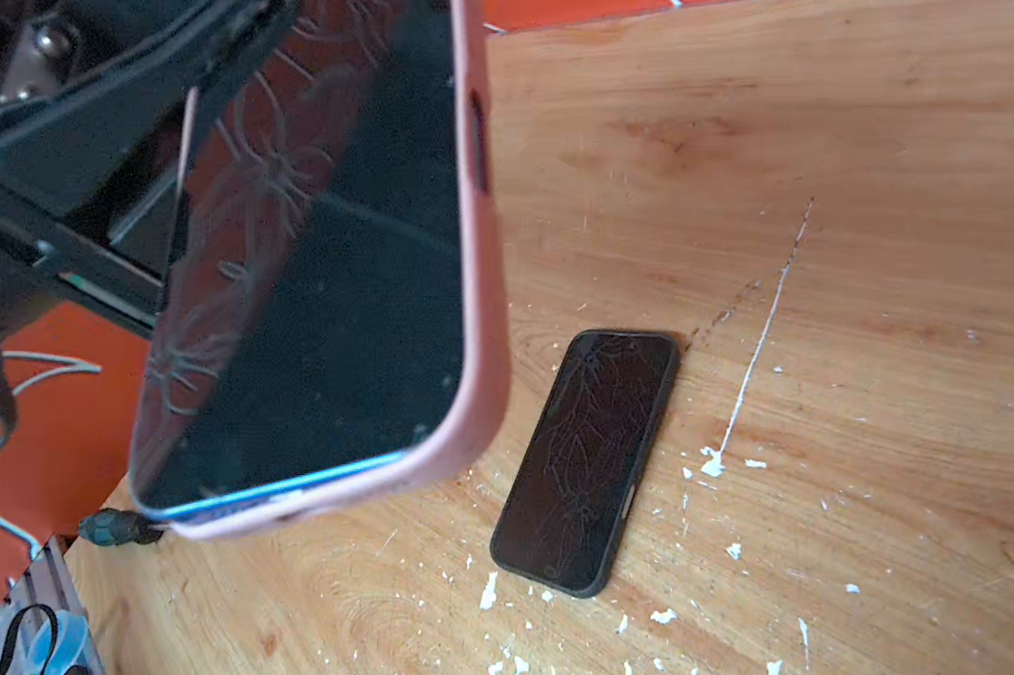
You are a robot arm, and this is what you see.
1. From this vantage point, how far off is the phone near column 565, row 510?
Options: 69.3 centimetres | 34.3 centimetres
34.3 centimetres
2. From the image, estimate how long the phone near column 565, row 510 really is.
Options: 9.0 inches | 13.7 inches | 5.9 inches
5.9 inches
